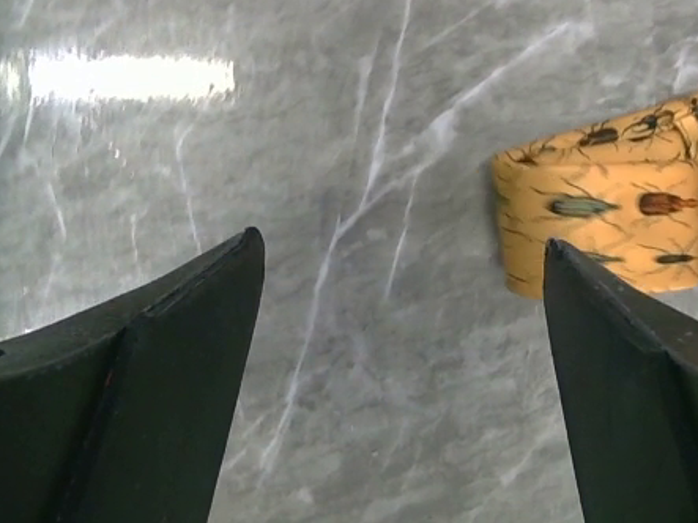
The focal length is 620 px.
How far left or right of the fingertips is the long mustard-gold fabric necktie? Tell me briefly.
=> It's 91 mm right.
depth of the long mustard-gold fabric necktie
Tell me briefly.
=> I'd say 266 mm.
